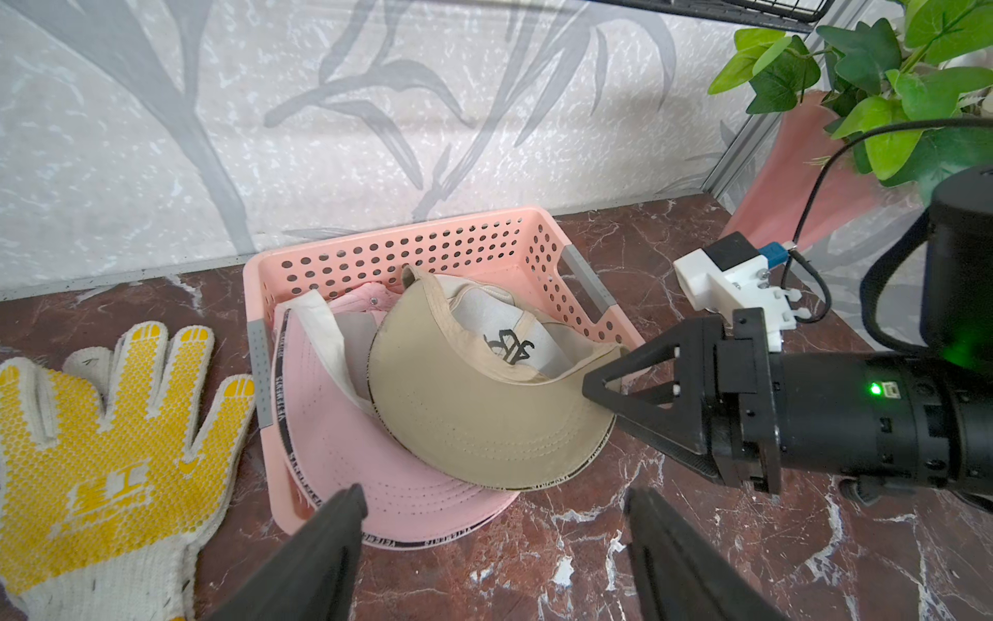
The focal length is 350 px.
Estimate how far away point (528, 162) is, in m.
0.489
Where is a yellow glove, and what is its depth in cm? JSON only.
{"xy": [115, 484], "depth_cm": 23.8}
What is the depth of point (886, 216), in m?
0.518
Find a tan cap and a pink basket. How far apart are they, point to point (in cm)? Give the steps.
Tan cap: pixel (505, 425), depth: about 22.7 cm
Pink basket: pixel (505, 249), depth: about 41.8 cm
Difference across the image: about 13.8 cm
Depth difference = 41.8 - 22.7 = 19.1 cm
Distance = sqrt(difference across the image^2 + depth difference^2) = sqrt(13.8^2 + 19.1^2) = 23.6 cm
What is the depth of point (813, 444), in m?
0.161
